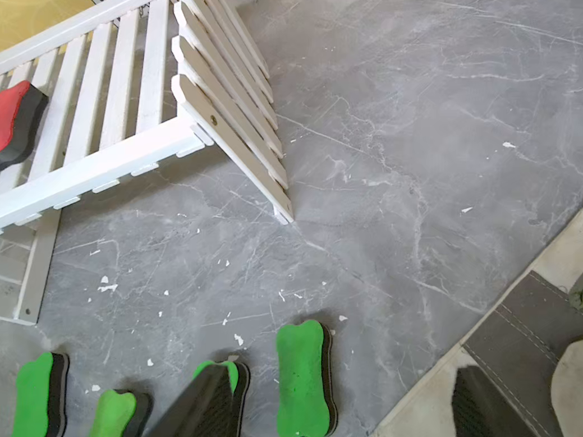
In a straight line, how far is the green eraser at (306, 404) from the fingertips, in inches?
Roughly 7.6 in
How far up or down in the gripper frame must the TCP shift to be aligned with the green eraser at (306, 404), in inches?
Down 6.4 in
